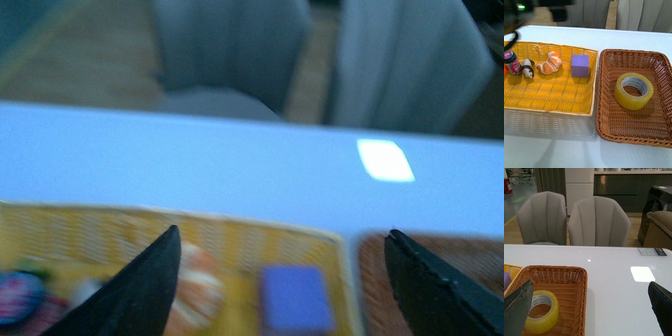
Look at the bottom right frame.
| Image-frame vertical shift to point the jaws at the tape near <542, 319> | Down |
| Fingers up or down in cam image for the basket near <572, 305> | Down |
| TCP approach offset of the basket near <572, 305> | 24cm |
